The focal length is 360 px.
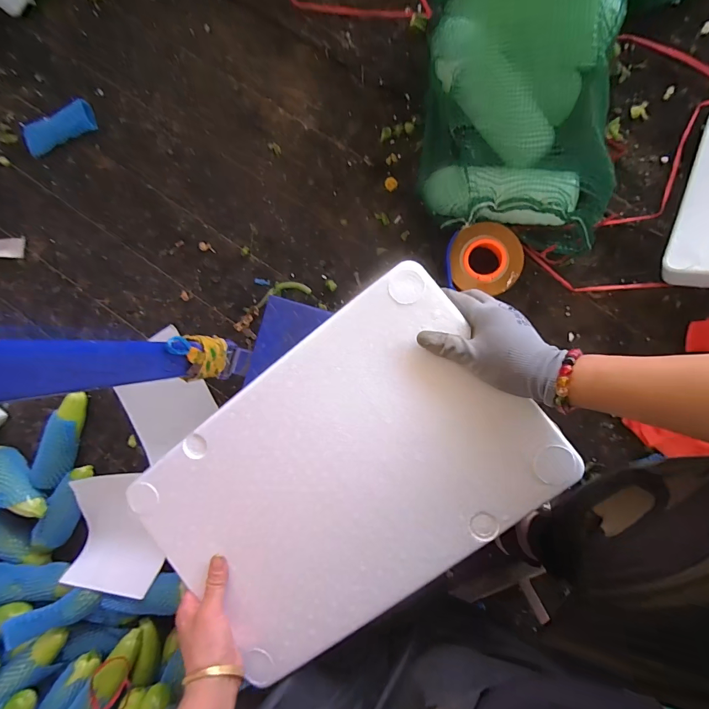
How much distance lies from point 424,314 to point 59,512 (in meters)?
0.912

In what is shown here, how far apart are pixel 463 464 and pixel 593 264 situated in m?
0.509

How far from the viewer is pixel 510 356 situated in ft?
1.141

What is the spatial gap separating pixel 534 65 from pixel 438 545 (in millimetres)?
667

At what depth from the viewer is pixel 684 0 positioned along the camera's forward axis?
63.3cm

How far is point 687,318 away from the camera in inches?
24.92

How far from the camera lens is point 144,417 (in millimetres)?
795

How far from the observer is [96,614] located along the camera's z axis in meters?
0.754

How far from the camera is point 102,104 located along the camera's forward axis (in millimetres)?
809

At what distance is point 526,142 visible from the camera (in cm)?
61.5

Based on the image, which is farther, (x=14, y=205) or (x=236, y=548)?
(x=14, y=205)

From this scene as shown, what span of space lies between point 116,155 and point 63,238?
22.4cm

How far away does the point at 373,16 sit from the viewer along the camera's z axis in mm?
726

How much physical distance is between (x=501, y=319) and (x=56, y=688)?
106.4 cm

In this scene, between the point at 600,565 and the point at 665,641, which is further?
the point at 600,565

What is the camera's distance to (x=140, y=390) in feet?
2.551

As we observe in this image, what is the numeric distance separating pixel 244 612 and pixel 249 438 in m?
0.209

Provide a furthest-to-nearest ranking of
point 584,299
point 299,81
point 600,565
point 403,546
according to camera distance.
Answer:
point 299,81
point 584,299
point 403,546
point 600,565

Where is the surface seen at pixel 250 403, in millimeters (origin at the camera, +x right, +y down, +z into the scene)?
(-120, 57, 423)

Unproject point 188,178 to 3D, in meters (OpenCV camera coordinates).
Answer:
(-0.363, -0.385, 0.793)

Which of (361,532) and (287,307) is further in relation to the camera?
(287,307)

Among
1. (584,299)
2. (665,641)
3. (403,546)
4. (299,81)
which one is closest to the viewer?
(665,641)

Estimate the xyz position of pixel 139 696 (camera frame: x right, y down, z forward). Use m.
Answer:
(-0.398, 0.634, 0.675)
